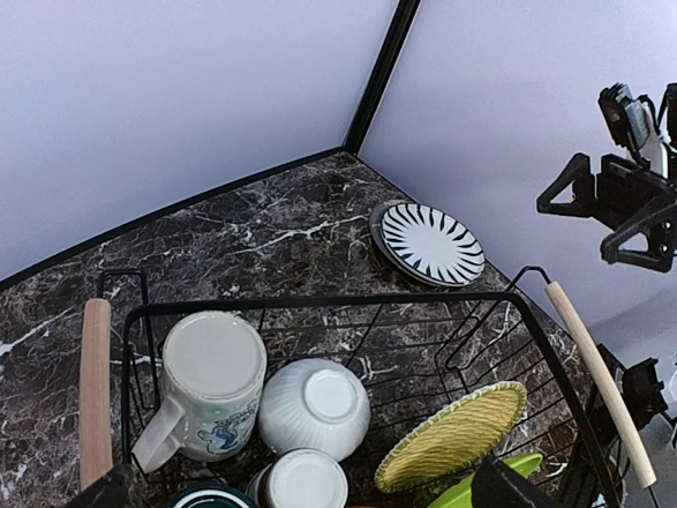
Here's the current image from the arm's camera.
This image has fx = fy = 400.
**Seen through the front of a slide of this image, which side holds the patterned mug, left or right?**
left

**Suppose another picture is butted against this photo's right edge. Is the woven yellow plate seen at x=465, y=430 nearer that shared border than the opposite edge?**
yes

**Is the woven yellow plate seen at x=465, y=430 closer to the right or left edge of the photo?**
right

